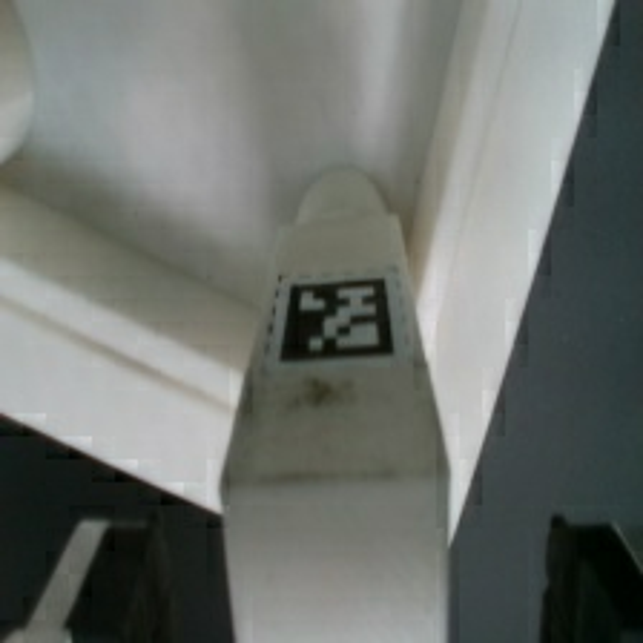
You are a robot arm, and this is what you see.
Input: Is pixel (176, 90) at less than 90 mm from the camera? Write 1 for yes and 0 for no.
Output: 0
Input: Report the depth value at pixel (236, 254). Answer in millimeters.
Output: 149 mm
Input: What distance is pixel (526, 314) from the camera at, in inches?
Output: 6.0 in
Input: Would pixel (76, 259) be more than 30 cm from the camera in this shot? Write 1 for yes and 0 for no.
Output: 0
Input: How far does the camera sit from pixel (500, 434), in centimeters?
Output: 16.4 cm
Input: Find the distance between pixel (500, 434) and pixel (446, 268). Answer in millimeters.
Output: 62 mm
